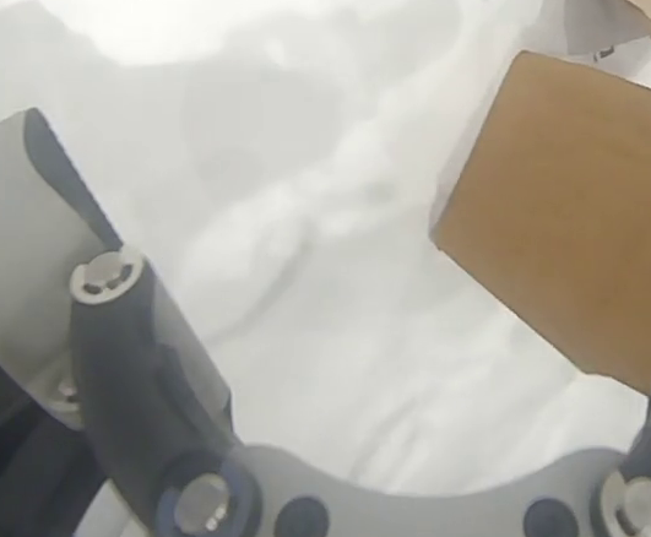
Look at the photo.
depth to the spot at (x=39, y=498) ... 91 millimetres
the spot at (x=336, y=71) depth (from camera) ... 181 millimetres
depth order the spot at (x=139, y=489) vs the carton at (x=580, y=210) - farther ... the carton at (x=580, y=210)
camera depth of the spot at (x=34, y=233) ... 92 millimetres
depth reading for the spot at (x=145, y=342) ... 86 millimetres
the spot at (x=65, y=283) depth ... 92 millimetres
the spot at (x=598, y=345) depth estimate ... 179 millimetres
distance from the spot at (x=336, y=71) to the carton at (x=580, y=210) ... 90 millimetres
